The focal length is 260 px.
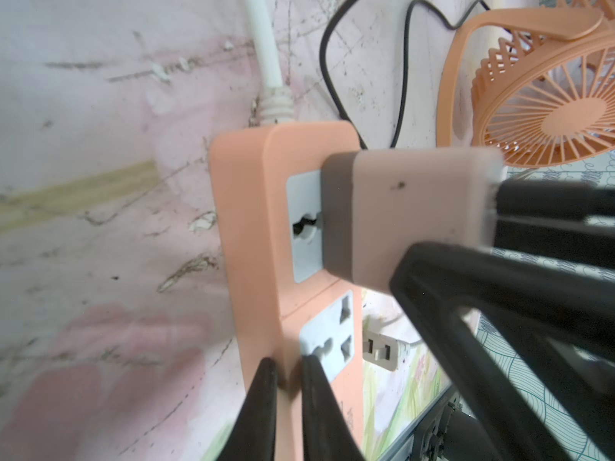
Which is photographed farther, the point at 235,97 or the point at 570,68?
the point at 570,68

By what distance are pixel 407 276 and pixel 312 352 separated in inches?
1.88

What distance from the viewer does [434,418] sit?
13.86 inches

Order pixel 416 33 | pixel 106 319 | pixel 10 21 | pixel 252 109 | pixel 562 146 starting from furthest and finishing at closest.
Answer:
pixel 562 146, pixel 416 33, pixel 252 109, pixel 106 319, pixel 10 21

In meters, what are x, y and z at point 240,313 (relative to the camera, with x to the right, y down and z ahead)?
(-0.026, 0.030, 0.099)

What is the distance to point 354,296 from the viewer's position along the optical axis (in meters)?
0.114

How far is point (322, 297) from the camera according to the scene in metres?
0.096

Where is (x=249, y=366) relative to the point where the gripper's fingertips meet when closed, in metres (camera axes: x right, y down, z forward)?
(-0.017, 0.004, 0.010)

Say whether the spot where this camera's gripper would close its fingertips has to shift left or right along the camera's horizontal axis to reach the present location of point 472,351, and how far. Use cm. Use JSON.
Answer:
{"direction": "right", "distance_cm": 4.4}

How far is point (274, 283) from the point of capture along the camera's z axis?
0.080 metres

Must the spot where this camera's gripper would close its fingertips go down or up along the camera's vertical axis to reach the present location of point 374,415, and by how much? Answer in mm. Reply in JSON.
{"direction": "down", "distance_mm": 103}

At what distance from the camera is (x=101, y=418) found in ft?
0.246

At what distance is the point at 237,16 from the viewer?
8.8 centimetres

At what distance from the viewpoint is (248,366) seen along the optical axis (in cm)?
10.6

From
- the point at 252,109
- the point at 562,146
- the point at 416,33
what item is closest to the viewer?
the point at 252,109

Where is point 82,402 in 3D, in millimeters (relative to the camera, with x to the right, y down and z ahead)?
(-65, 47, 71)

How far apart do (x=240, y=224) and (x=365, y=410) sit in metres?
0.205

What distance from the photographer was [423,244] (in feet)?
0.216

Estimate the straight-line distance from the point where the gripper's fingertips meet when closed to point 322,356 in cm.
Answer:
1.4

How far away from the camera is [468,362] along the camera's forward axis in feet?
0.200

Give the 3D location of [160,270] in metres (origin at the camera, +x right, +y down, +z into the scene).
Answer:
(-0.048, 0.012, 0.082)

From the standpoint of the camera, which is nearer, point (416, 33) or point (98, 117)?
point (98, 117)

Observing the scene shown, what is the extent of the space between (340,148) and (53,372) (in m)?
0.105

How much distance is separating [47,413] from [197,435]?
0.054 m

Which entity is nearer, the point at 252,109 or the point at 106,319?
the point at 106,319

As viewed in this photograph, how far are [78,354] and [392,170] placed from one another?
0.326 feet

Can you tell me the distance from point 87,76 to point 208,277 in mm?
66
